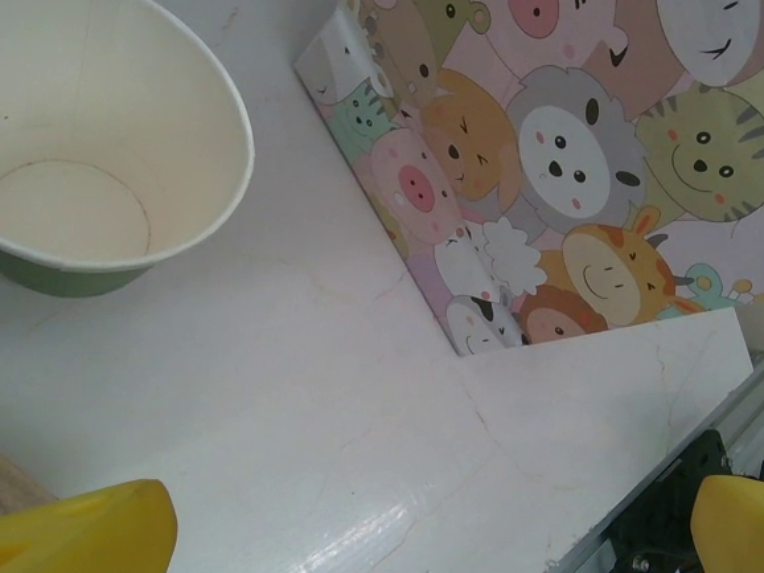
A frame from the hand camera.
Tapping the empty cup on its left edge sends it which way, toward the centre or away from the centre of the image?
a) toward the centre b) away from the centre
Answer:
a
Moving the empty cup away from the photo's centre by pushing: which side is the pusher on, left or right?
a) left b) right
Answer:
b
